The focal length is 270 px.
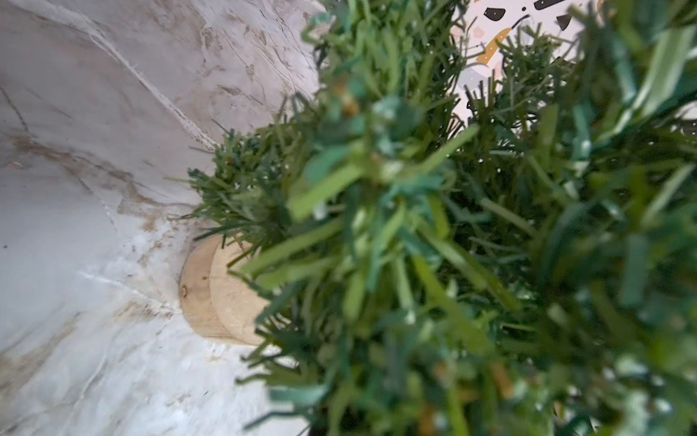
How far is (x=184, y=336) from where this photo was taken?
212 millimetres

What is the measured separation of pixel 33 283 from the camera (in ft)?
0.525

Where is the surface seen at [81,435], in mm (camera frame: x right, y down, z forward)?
(-157, 120, 161)

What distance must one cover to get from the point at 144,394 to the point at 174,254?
91 millimetres

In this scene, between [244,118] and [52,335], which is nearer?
[52,335]

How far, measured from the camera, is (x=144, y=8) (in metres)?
0.242

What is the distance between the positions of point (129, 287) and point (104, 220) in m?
0.046

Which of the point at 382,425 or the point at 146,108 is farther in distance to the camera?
the point at 146,108

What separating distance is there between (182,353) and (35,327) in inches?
3.25

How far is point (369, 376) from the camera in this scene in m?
0.052

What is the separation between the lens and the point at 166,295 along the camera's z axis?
0.685 feet

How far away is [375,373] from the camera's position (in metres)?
0.052

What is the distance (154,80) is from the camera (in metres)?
0.236

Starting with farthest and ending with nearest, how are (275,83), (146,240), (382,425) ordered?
(275,83), (146,240), (382,425)

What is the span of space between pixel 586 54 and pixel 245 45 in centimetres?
34.5

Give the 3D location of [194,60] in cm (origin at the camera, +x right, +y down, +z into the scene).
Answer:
(-14.7, -14.1, 26.7)

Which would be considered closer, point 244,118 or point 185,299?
point 185,299

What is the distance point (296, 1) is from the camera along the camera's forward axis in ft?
1.379

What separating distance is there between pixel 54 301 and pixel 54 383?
0.143 feet

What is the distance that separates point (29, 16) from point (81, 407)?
0.772 feet

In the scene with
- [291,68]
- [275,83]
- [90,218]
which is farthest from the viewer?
[291,68]

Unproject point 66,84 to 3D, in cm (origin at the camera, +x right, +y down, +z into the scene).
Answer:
(-19.2, -8.5, 19.1)

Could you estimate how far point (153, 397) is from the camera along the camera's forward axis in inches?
7.46
